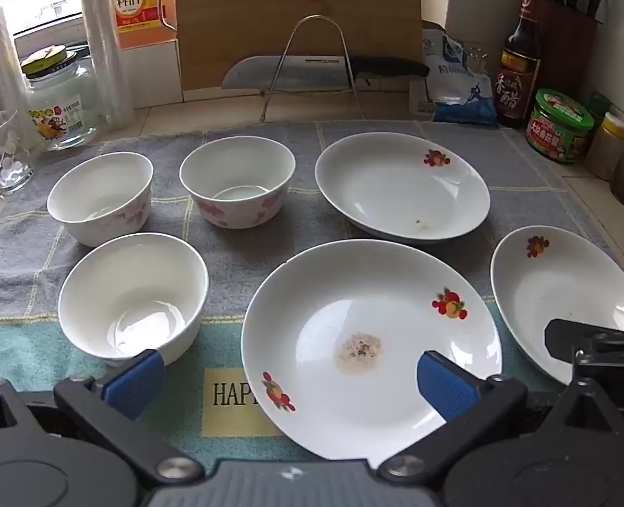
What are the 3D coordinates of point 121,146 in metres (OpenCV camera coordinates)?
(-0.253, -0.144, 0.466)

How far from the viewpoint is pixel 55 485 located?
0.045m

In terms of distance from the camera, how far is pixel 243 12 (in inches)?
17.61

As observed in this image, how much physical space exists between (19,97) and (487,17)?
29.71 inches

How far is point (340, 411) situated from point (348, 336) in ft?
0.198

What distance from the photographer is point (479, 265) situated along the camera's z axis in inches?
13.70

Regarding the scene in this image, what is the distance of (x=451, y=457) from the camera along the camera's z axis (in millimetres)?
62

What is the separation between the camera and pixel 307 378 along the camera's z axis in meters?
0.262

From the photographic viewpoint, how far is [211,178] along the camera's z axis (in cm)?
38.7

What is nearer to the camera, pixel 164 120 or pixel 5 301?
pixel 5 301

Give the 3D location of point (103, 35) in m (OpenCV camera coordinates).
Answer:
(-0.282, -0.302, 0.420)

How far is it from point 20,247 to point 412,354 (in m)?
0.409

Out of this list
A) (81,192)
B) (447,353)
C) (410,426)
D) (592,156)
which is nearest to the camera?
(410,426)

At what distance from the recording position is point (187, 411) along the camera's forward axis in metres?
0.246

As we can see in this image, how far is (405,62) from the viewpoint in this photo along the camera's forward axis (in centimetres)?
50.7

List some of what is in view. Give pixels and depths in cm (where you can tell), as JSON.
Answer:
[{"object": "knife block", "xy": [566, 31], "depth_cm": 44.9}, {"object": "wire rack", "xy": [277, 74]}, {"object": "glass mug", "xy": [0, 155]}]

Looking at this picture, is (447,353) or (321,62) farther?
(321,62)

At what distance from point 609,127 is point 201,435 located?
2.110ft
